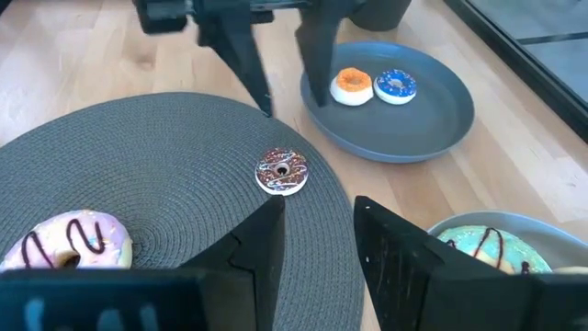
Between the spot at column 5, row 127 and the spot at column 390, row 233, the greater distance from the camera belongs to the spot at column 5, row 127.
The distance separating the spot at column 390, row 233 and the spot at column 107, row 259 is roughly 8 in.
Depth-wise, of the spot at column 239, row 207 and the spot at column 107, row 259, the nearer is the spot at column 107, row 259.
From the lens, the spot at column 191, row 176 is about 11 in away.
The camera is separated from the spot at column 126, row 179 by 11 in.
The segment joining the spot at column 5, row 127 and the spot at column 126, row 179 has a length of 6 in.
